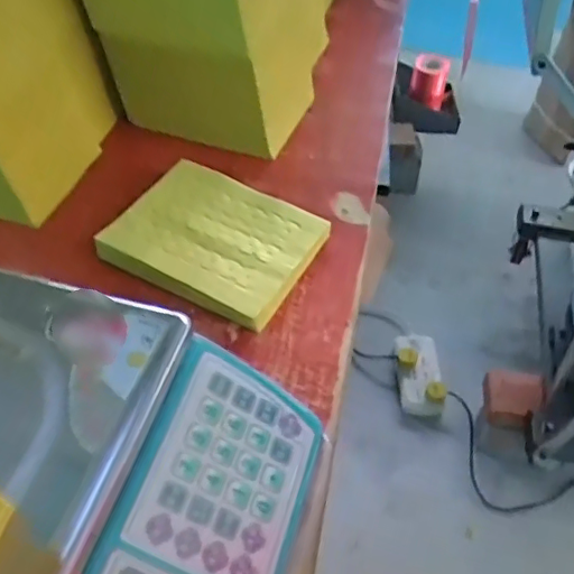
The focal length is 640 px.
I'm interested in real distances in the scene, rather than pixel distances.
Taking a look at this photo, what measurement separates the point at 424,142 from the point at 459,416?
2.565 feet

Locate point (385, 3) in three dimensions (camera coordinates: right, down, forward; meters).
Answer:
(0.122, -0.351, 0.792)

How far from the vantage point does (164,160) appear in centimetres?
61.6

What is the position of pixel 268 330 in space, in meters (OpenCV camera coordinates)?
(-0.014, 0.033, 0.492)

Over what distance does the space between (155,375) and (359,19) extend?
0.569 meters

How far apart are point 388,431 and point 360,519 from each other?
205 mm

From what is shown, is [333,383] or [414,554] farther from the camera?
[414,554]

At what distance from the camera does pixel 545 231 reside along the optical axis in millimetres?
1533

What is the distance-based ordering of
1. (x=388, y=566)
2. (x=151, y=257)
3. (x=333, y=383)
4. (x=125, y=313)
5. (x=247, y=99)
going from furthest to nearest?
(x=388, y=566), (x=247, y=99), (x=151, y=257), (x=333, y=383), (x=125, y=313)

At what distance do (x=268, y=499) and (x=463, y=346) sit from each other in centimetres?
128.2

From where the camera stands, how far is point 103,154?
0.618 metres

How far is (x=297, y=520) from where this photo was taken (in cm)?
38.6

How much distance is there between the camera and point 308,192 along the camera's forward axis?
0.610 metres

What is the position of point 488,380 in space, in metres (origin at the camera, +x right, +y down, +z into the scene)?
(0.401, 0.187, 1.270)

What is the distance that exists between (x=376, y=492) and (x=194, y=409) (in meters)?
1.006

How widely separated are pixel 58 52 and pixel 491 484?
1196 millimetres

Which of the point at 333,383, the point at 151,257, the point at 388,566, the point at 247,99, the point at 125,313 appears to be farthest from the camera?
the point at 388,566

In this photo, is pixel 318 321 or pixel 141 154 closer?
pixel 318 321

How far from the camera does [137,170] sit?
0.615 m

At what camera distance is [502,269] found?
1718 mm

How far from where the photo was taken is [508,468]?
1.387 metres

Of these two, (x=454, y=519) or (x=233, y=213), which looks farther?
(x=454, y=519)

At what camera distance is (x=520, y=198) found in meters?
1.943
